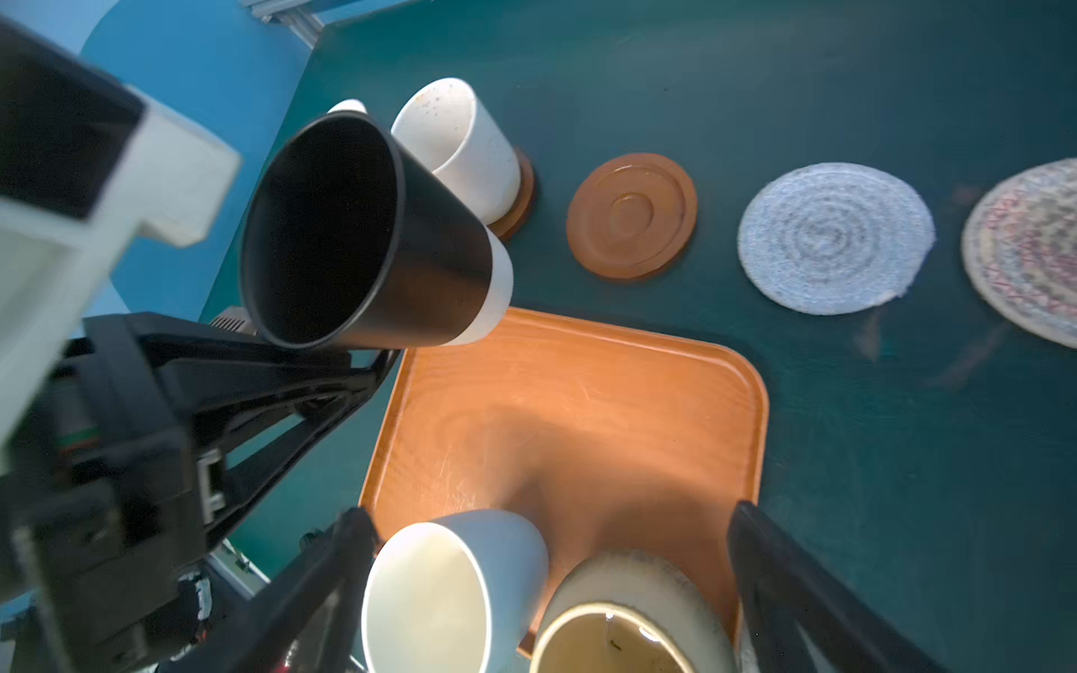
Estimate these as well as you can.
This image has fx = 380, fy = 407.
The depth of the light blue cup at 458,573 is 266 millimeters.
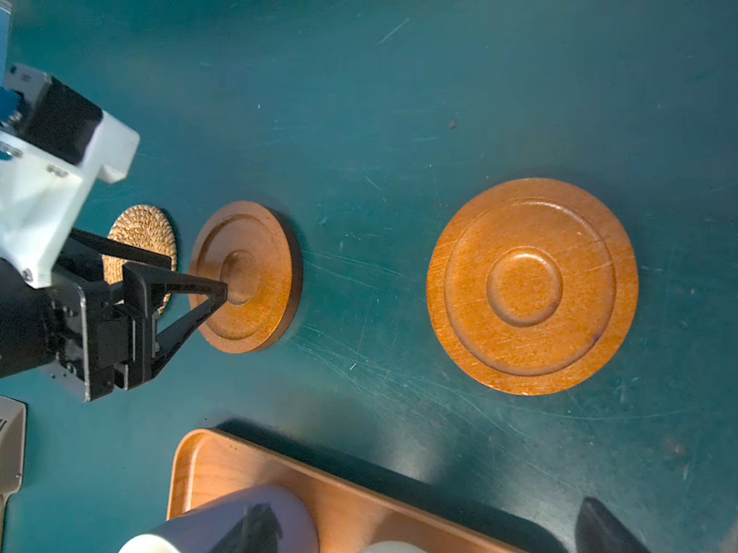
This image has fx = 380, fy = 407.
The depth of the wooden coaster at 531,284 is 206 millimeters.
